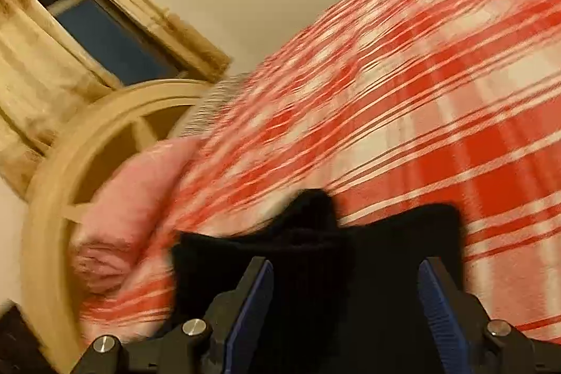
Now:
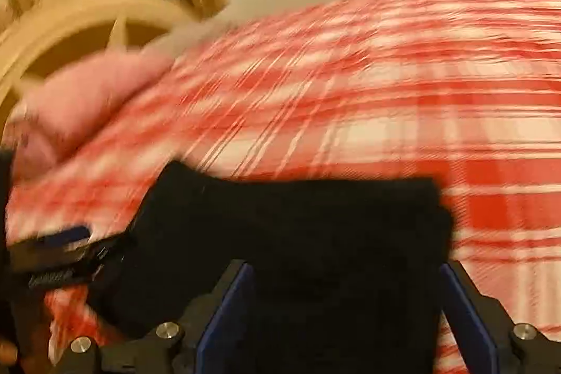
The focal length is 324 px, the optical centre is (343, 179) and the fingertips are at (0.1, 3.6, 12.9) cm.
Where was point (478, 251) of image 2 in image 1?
[495, 241]
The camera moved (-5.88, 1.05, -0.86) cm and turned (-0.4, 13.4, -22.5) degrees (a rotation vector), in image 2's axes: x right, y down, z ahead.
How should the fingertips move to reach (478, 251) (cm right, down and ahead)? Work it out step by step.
In image 1: (495, 241)
Lens distortion: significant, but it mostly cancels in the depth
With the camera's turn undone = (495, 241) rotated by (0.4, -13.4, 22.5) degrees = (380, 270)
Disparity in x = 380 - 478 = -98 px
Pixels from centre = 380 - 343 = 37 px
Depth = (focal length · move right - pixels from centre · move ahead) / disparity = (324 · (-5.88) - 37 · (-0.86)) / (-98) = (-1905.12 - (-31.82)) / (-98) = -1873.3 / (-98) = 19.1 cm
Right of the camera ≈ 8.7 cm
Down from the camera ≈ 4.6 cm
Offset = (right, down, depth) - fingertips = (8.7, 4.6, 19.1) - (0.1, 3.6, 12.9) = (8.6, 1.0, 6.2) cm
Between the fingers? no
